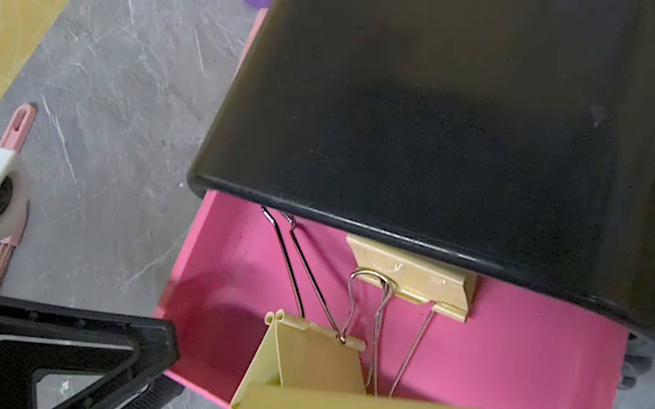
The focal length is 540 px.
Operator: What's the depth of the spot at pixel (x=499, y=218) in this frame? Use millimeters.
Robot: Approx. 172 millimeters.
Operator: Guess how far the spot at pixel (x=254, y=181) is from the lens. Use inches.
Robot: Approx. 8.3 inches.
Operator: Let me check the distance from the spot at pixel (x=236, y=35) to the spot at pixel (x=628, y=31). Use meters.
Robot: Approx. 0.392 meters.
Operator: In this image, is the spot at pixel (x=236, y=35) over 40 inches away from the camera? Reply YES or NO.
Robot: NO.
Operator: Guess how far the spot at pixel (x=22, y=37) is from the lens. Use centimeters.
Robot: Approx. 65.5 centimeters.
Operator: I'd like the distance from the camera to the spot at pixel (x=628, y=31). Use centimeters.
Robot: Approx. 17.9 centimeters.
